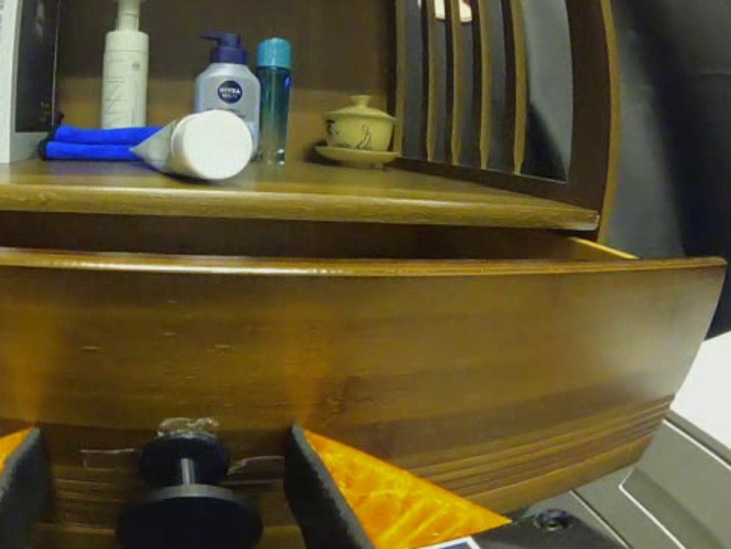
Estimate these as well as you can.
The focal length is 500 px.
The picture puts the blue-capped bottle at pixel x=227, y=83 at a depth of 0.417 m.
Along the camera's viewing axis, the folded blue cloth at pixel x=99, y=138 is 0.343 m out.
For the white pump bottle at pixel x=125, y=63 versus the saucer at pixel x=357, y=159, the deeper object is the saucer.
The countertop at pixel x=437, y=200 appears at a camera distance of 0.272 m.
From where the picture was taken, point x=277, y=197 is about 0.230 m away.
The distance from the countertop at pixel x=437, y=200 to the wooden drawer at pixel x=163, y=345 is 0.187 m.
